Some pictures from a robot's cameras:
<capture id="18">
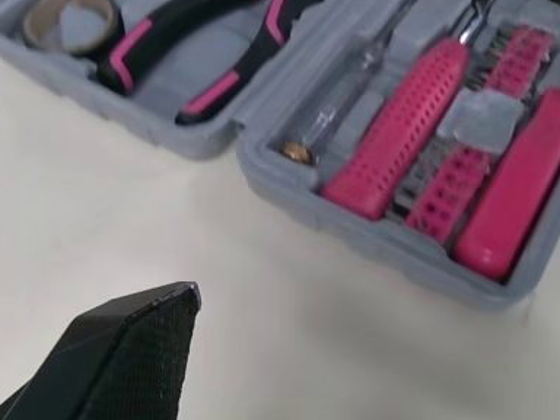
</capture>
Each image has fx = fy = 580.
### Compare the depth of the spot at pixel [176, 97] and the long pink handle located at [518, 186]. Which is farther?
spot at pixel [176, 97]

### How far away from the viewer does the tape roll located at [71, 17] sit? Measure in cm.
26.8

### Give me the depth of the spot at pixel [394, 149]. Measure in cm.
21.9

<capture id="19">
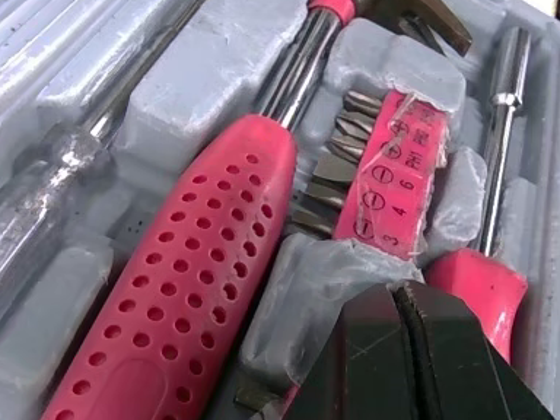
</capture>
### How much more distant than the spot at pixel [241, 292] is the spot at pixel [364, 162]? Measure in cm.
2.4

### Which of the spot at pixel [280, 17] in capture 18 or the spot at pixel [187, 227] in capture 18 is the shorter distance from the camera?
spot at pixel [187, 227] in capture 18

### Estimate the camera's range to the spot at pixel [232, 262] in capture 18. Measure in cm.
21.2

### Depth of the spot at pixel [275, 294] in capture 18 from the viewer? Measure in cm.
20.4

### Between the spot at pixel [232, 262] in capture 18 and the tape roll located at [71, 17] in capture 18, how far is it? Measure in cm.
13.8

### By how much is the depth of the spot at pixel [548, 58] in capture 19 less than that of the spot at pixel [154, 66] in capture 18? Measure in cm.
8.1

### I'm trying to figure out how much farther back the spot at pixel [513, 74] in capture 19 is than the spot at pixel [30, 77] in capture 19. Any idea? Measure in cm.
5.5

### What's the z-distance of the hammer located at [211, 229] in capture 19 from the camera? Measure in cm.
10.3

